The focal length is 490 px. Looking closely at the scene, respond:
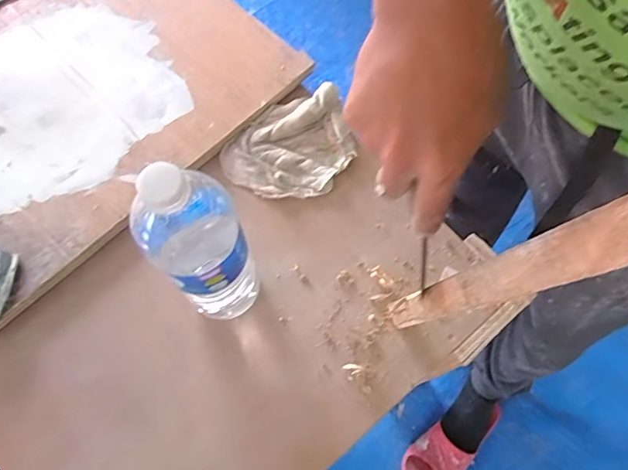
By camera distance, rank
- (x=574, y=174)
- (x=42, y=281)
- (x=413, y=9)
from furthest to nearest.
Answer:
(x=42, y=281)
(x=574, y=174)
(x=413, y=9)

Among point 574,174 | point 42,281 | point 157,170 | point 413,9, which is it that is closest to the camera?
point 413,9

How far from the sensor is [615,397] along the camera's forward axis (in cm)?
120.0

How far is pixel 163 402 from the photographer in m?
0.523

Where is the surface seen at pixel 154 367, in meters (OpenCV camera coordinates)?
(-0.172, 0.144, 0.537)

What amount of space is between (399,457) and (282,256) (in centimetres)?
76.3

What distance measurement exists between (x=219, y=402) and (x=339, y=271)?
19.0 cm

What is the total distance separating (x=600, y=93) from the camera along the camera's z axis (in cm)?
34.2

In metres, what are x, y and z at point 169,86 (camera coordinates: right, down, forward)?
(-0.185, -0.191, 0.637)

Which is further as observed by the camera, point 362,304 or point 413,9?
point 362,304

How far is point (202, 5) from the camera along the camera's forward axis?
2.278ft

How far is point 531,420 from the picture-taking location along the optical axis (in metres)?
1.159

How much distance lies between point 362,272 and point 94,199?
1.058 feet

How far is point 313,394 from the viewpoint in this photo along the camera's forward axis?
51.5 centimetres

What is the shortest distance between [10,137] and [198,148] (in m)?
0.237

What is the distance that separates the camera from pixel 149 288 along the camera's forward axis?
0.561m

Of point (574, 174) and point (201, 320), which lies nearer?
point (574, 174)

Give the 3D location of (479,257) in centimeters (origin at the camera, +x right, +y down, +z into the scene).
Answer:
(19.2, 2.6, 56.9)

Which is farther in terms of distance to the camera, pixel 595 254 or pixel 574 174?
pixel 574 174

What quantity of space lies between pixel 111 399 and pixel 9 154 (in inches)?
12.77

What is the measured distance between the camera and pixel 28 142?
24.09 inches

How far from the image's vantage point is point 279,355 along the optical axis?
1.748 ft

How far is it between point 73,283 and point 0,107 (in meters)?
0.261
